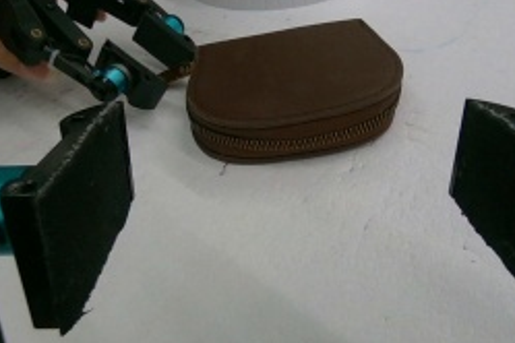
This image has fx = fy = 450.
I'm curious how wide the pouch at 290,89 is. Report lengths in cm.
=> 10.2
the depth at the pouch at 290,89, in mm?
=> 211
